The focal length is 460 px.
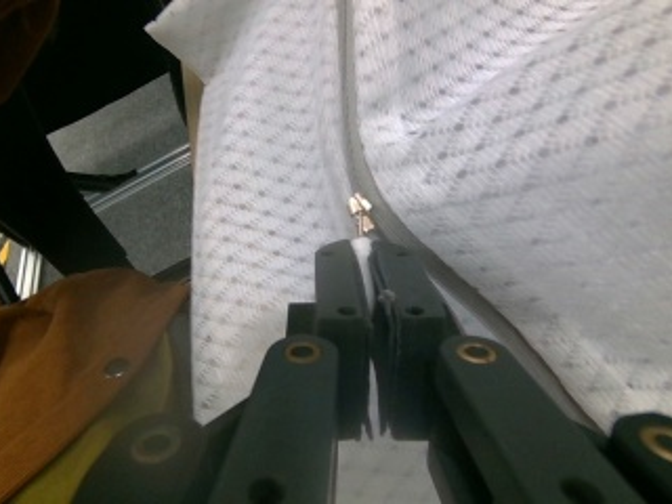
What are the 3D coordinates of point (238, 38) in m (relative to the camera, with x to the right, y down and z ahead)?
(-0.036, -0.079, 0.166)

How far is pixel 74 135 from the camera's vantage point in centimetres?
165.8

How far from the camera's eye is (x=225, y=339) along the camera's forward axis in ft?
0.46

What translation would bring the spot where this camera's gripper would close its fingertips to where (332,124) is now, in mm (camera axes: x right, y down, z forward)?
(-6, -49, 42)

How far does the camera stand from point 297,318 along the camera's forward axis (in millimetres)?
88

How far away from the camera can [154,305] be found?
12.37 inches

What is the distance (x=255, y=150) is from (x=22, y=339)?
0.28m

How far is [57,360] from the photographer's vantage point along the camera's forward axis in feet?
0.88

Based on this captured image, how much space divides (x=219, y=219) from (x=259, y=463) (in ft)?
0.36

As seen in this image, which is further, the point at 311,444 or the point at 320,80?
the point at 320,80

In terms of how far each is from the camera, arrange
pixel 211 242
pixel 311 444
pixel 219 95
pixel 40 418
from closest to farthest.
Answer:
pixel 311 444 → pixel 211 242 → pixel 219 95 → pixel 40 418

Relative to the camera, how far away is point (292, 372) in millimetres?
64

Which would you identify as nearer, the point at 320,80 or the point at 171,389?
the point at 320,80

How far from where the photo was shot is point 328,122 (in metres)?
0.15

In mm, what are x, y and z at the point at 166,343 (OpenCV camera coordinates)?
(-107, 58, 283)

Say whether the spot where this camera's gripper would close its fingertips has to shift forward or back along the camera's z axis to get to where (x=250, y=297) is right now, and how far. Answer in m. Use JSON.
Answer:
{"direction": "forward", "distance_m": 0.028}

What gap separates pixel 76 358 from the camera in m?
0.27

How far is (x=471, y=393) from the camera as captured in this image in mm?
61

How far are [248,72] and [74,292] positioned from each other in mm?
274

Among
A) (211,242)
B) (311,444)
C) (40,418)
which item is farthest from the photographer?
(40,418)

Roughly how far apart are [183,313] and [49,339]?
8.4 centimetres

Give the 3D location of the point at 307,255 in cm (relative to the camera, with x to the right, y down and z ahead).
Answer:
(-0.9, 0.1, 14.3)

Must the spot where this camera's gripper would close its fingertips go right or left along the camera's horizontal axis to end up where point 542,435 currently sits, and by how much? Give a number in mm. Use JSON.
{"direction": "right", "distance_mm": 18}

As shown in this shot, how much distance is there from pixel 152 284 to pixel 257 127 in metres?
0.25

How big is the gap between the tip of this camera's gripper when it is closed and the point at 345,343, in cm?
3.5

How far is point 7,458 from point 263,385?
22.6cm

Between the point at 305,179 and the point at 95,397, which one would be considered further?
the point at 95,397
